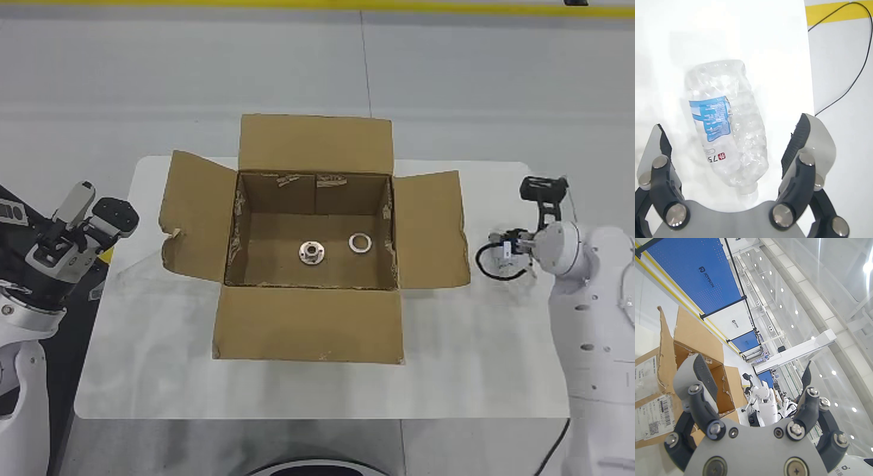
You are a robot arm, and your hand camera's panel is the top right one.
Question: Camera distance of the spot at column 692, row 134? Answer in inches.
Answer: 7.5 inches.

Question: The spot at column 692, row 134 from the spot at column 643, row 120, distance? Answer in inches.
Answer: 2.6 inches.

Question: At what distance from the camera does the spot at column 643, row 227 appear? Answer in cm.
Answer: 6.5 centimeters.

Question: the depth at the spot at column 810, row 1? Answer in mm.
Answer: 810 millimeters.

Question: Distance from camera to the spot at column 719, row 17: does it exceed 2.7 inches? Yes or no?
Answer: Yes.

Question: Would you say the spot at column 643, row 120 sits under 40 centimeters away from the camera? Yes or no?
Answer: Yes.

